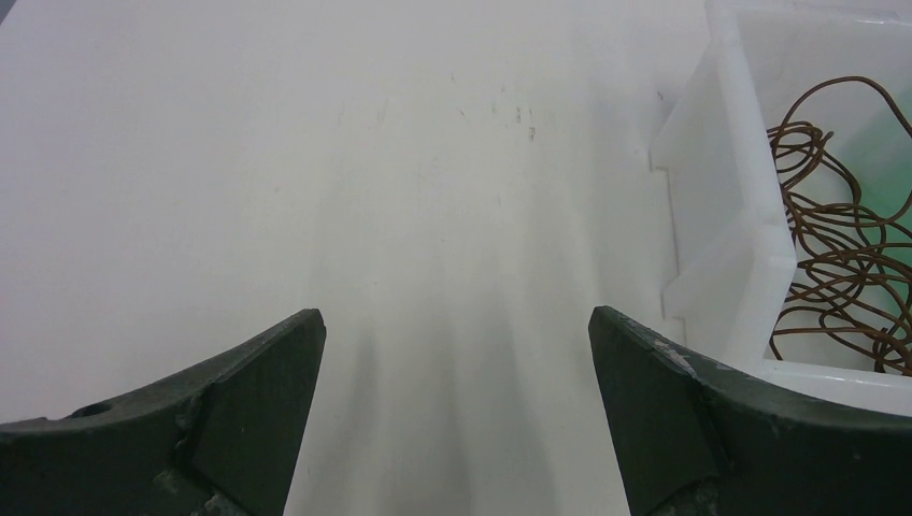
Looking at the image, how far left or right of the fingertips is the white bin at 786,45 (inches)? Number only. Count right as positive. 6.0
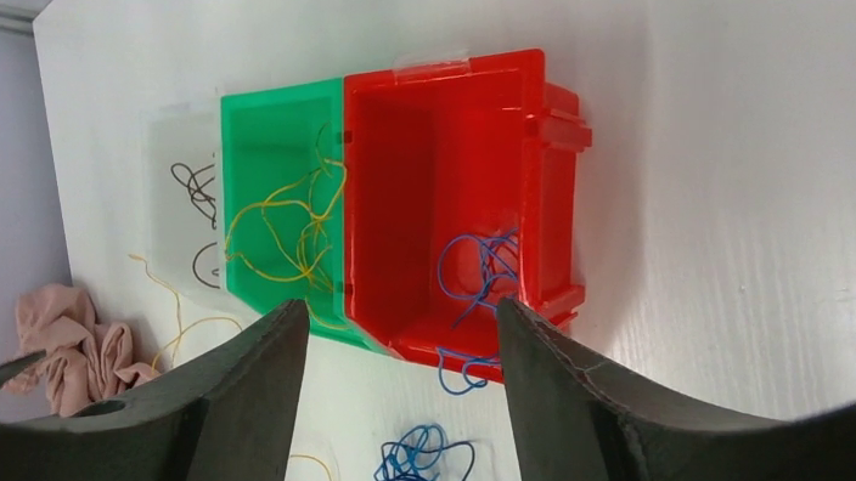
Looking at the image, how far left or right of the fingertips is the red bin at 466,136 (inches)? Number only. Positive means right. 1.6
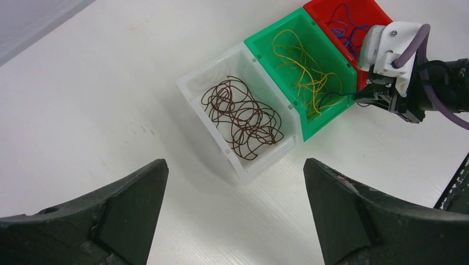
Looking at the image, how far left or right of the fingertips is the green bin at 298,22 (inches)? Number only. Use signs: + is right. 4.1
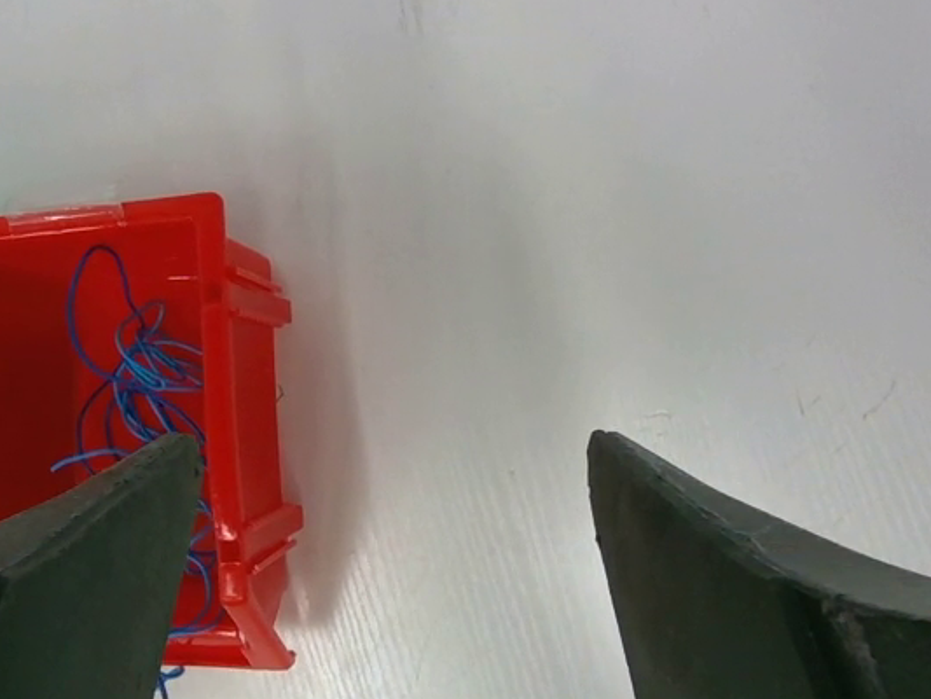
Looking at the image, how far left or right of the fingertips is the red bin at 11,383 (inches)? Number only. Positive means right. -6.2
